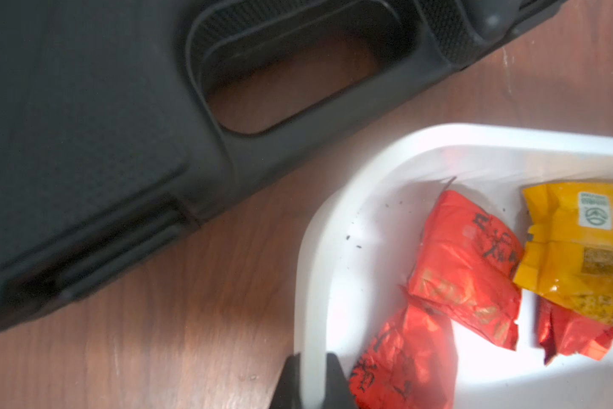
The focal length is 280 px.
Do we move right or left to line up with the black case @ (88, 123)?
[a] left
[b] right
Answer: a
